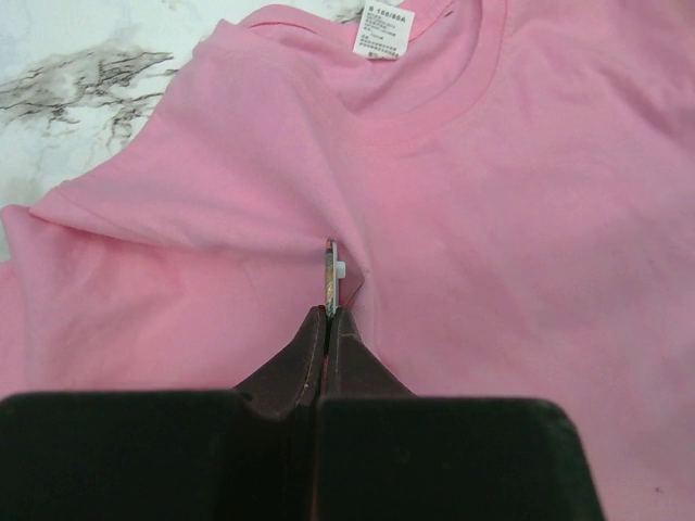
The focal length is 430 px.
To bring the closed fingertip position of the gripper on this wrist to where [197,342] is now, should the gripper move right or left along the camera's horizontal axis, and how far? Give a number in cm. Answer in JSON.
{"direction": "left", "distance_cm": 6.8}

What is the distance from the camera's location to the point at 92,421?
0.107ft

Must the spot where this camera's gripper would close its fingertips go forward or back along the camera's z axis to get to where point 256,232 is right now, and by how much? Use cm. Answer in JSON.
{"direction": "forward", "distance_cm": 5.1}

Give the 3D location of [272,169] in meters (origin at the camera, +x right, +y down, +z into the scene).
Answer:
(-0.037, -0.045, 0.199)

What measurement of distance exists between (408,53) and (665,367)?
0.231 metres

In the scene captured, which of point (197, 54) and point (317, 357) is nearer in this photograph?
point (317, 357)

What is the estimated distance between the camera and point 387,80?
0.248 meters

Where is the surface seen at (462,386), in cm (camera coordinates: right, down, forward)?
(5.7, 6.2, 21.7)

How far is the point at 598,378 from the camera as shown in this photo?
227 mm

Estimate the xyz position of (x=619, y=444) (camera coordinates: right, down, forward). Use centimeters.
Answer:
(14.1, 9.4, 22.0)

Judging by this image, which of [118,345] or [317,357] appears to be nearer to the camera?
[317,357]

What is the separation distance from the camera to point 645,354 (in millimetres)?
232

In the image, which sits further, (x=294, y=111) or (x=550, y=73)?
(x=550, y=73)

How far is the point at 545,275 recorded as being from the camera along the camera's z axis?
235 mm

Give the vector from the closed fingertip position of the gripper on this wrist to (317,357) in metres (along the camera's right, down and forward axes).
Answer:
(-0.001, 0.003, -0.050)

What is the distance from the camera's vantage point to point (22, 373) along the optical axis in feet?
0.626

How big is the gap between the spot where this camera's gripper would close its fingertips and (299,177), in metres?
0.076

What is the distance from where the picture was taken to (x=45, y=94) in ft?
0.740

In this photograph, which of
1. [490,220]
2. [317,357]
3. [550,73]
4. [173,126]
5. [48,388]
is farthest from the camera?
[550,73]

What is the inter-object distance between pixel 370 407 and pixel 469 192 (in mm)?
224

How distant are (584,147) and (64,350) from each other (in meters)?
0.300

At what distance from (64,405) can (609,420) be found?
25.7cm

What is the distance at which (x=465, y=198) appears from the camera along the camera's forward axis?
0.787 feet

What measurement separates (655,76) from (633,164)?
0.196 ft

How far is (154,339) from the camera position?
206 mm

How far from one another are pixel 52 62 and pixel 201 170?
111 mm

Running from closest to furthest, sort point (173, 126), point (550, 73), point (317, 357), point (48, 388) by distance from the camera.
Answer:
point (317, 357) → point (48, 388) → point (173, 126) → point (550, 73)
